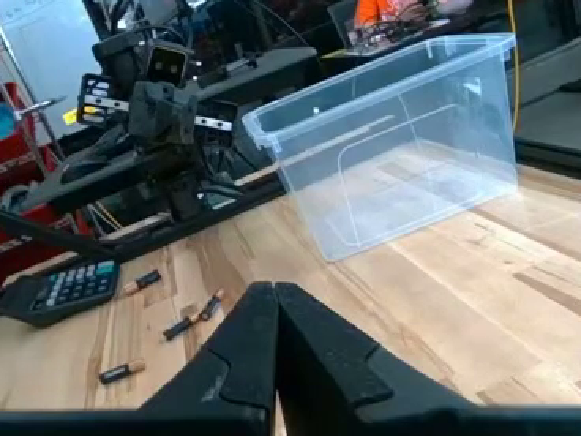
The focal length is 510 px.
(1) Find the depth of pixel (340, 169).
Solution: About 0.498 metres.
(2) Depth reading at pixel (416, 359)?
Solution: 0.367 metres or so.
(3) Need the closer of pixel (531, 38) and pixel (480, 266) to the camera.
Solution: Looks like pixel (480, 266).
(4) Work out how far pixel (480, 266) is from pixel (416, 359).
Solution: About 0.119 metres.
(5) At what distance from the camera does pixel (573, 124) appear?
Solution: Around 2.825 metres.
